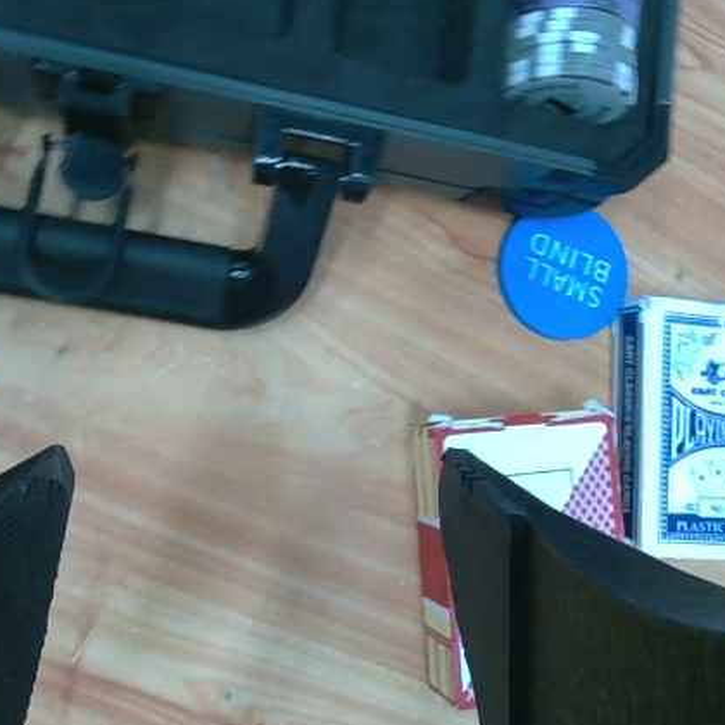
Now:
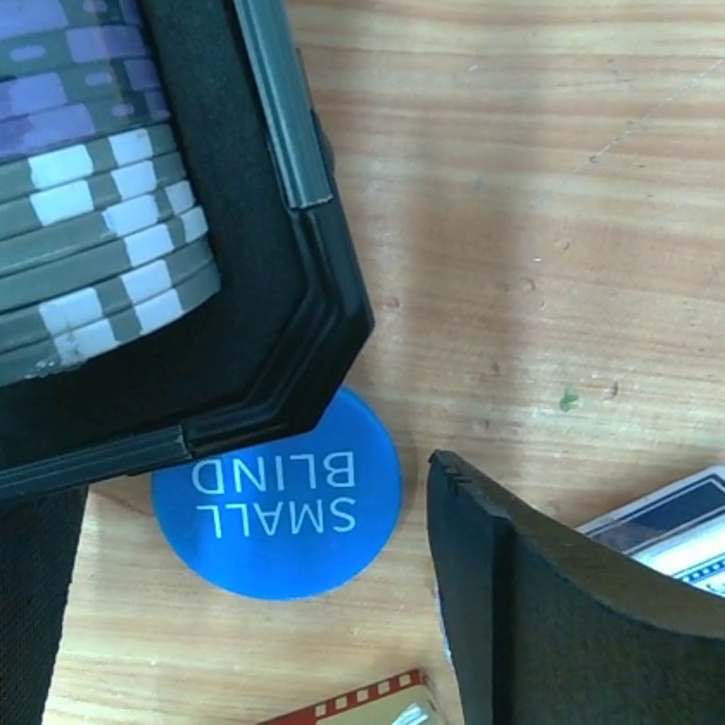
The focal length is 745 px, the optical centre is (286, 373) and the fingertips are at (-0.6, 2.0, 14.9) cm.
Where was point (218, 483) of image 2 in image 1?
[542, 249]
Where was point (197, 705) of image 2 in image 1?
[441, 391]
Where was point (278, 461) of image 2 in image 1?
[575, 252]
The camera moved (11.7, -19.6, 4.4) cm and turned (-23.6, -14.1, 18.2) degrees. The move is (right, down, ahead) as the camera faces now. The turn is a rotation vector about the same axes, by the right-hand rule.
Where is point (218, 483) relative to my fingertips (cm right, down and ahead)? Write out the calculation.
In image 1: (542, 249)
Lens distortion: small
Without the rotation = (542, 249) rotated by (23.6, 14.1, -18.2) degrees = (724, -301)
Disparity in y = -301 − 483 = -784 px
Pixels from centre = -301 − 373 = -674 px
Depth = (focal length × move down − pixels from centre × move ahead) ÷ disparity = (745 × (-19.6) − (-674) × 4.4) ÷ (-784) = (-14602 − (-2965.6)) ÷ (-784) = -11636.4 ÷ (-784) = 14.8 cm
Right of the camera = (x − centre x) × depth ÷ focal length = (218 − 286) × 14.8 ÷ 745 = -1.4 cm
Down from the camera = (y − centre y) × depth ÷ focal length = (483 − 373) × 14.8 ÷ 745 = 2.2 cm
Offset = (right, down, depth) − fingertips = (-1.4, 2.2, 14.8) − (-0.6, 2.0, 14.9) = (-0.8, 0.2, -0.1) cm
Between the fingers? yes
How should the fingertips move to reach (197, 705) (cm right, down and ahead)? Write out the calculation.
In image 1: (441, 391)
Lens distortion: small
Without the rotation = (441, 391) rotated by (23.6, 14.1, -18.2) degrees = (616, -36)
Disparity in y = -36 − 705 = -741 px
Pixels from centre = -36 − 373 = -409 px
Depth = (focal length × move down − pixels from centre × move ahead) ÷ disparity = (745 × (-19.6) − (-409) × 4.4) ÷ (-741) = (-14602 − (-1799.6)) ÷ (-741) = -12802.4 ÷ (-741) = 17.3 cm
Right of the camera = (x − centre x) × depth ÷ focal length = (197 − 286) × 17.3 ÷ 745 = -2.1 cm
Down from the camera = (y − centre y) × depth ÷ focal length = (705 − 373) × 17.3 ÷ 745 = 7.7 cm
Offset = (right, down, depth) − fingertips = (-2.1, 7.7, 17.3) − (-0.6, 2.0, 14.9) = (-1.5, 5.7, 2.4) cm
Between the fingers? no
